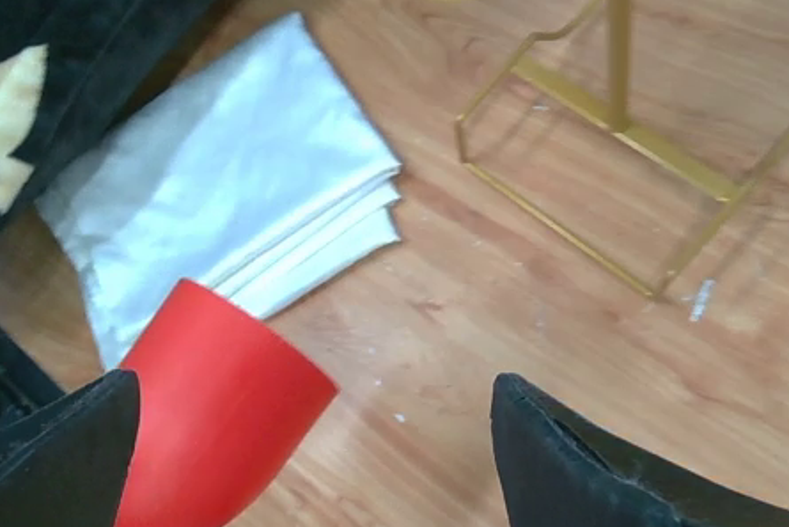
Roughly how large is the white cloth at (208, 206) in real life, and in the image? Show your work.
Real span ≈ 23.5 cm
Opposite edges: (81, 282), (363, 115)
Span in pixels = √((363 − 81)² + (282 − 115)²) = 328 px
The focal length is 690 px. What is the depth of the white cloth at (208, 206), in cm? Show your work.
Distance = focal length × real span / span in pixels = 690 × 23.5 / 328 = 49.4 cm
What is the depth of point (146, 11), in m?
0.455
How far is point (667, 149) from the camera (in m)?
0.367
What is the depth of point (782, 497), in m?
0.353
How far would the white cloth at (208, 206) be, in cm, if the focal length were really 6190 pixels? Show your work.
Distance = focal length × real span / span in pixels = 6190 × 23.5 / 328 = 443.5 cm
